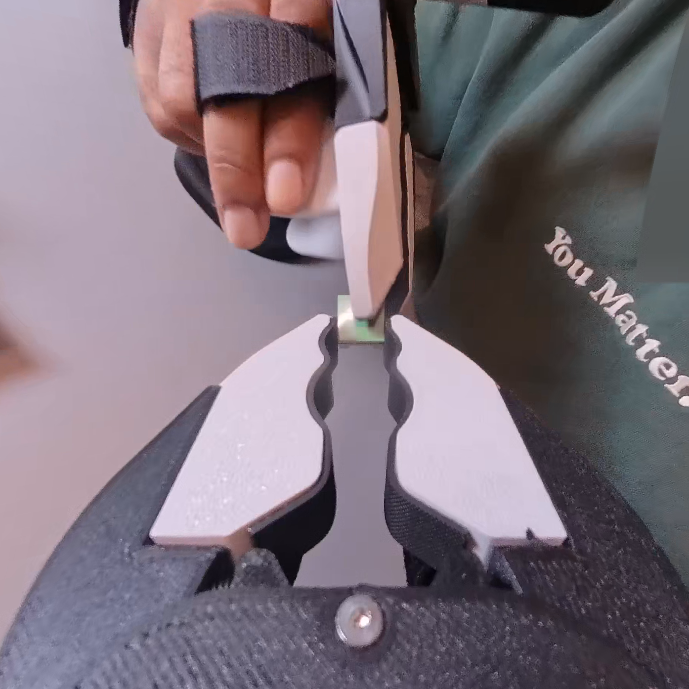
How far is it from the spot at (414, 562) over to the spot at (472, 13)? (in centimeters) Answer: 38.5 centimeters.
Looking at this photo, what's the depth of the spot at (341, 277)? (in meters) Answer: 0.326 meters.
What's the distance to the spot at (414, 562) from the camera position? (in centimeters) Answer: 23.8 centimeters.
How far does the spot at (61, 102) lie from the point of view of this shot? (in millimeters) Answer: 284 millimeters.
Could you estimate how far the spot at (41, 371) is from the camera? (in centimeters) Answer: 20.4 centimeters.
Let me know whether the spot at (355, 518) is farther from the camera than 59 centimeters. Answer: Nope.
